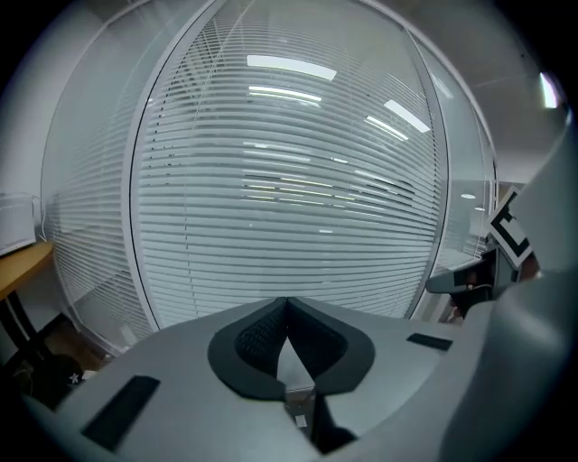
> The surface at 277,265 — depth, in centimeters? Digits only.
30.7
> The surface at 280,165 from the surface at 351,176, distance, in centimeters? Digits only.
17.0
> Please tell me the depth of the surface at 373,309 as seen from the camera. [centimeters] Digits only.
38.8
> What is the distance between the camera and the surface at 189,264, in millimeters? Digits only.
274
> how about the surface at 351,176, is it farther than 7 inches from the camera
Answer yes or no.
Yes
